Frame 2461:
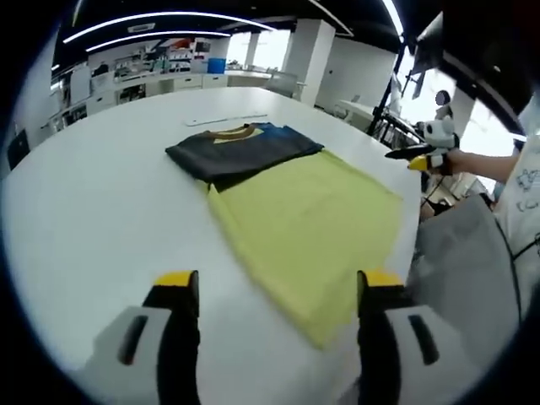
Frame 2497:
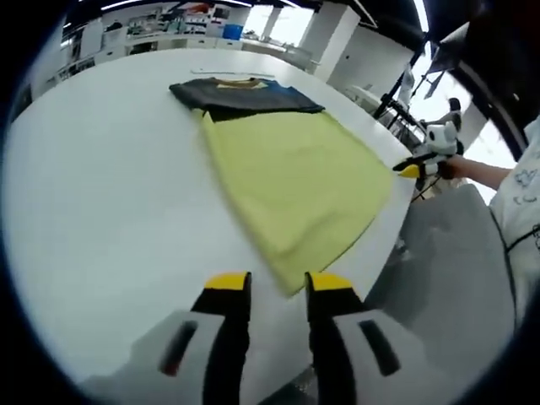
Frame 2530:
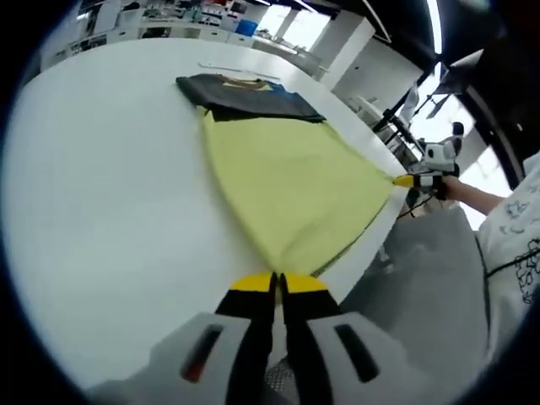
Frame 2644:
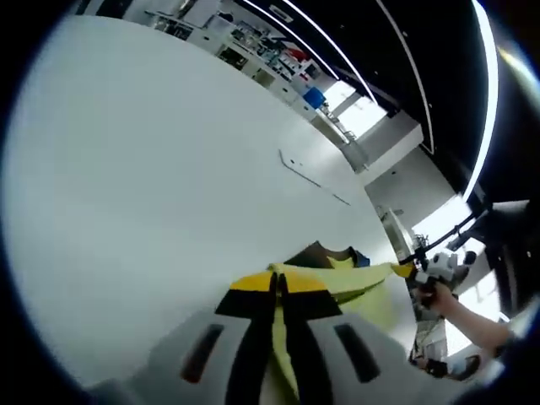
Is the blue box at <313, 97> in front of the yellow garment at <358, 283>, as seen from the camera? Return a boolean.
false
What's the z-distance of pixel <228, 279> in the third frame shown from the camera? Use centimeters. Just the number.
13.6
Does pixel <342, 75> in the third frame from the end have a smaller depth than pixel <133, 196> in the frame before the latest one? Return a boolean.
false
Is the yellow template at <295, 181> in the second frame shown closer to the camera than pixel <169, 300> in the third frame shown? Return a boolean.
false
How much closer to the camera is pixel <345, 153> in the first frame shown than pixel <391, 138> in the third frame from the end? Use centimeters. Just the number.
11.5
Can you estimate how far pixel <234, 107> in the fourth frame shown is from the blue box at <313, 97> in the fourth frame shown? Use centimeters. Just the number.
230.3
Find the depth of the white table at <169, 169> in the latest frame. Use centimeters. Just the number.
15.6
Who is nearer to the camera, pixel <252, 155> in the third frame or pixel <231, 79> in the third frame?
pixel <252, 155> in the third frame
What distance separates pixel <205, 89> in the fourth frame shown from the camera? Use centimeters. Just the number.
32.1
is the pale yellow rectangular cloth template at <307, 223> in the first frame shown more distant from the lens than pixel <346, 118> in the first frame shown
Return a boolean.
false
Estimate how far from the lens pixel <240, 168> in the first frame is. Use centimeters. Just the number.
29.1
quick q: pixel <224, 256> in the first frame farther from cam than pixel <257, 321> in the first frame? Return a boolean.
true
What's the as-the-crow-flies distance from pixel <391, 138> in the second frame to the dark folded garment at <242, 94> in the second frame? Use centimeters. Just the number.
60.4
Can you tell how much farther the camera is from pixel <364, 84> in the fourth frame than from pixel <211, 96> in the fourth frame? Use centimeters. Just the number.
394.4
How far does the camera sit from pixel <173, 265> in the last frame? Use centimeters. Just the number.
11.1
